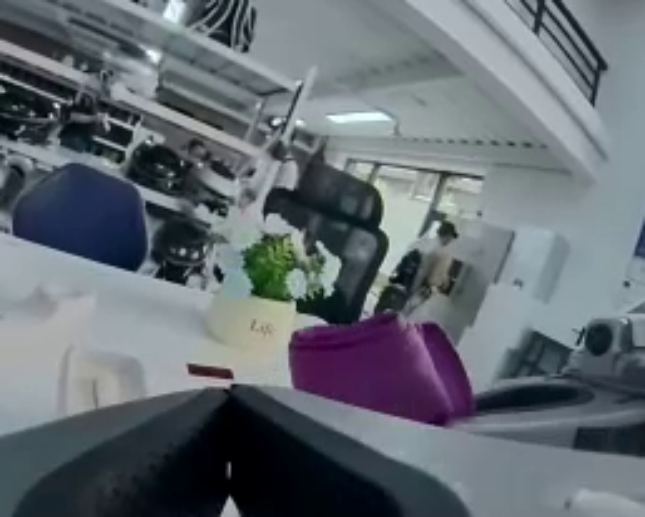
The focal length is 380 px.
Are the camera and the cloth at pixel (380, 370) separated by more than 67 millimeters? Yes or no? yes
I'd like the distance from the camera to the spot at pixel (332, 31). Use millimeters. 2924 millimeters
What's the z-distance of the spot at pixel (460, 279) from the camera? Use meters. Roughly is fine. 4.02 meters
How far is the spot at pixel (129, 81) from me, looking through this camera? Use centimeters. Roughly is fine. 150 centimeters
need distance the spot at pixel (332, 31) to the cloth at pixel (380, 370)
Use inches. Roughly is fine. 134 inches
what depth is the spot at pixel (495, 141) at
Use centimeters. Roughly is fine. 418 centimeters
